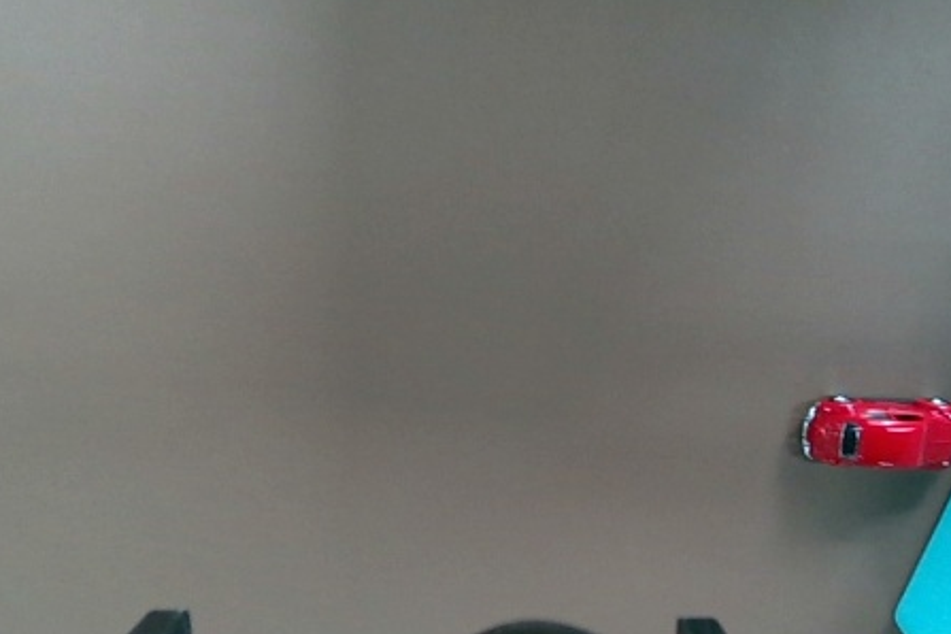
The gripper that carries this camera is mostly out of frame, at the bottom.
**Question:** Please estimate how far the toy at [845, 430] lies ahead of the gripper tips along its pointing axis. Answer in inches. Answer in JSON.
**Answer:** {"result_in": 14.0}

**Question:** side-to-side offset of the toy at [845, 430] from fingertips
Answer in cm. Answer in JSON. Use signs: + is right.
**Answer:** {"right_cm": 23.8}

